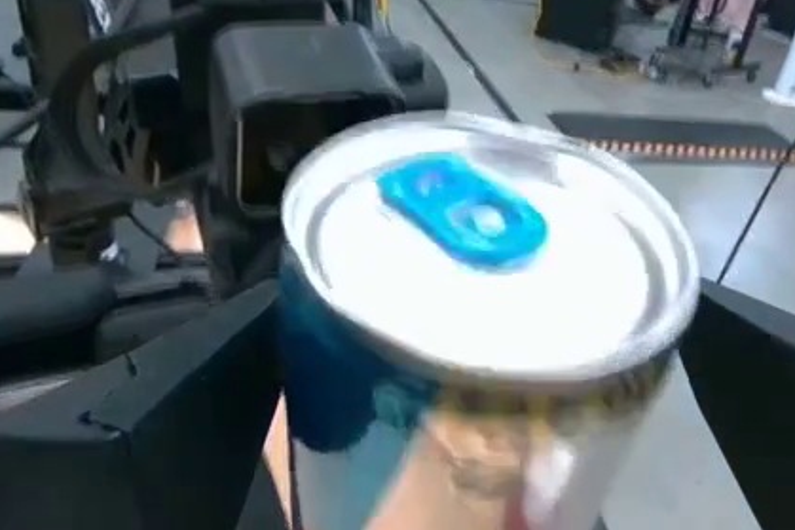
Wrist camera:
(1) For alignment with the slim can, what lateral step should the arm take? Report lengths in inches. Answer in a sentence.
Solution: The arm's lateral step to align the jaws with the slim can is 0.1 inches to the left.
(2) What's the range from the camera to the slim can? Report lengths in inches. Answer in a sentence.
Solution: Relative to the camera, the slim can sits at a depth of 3.3 inches.
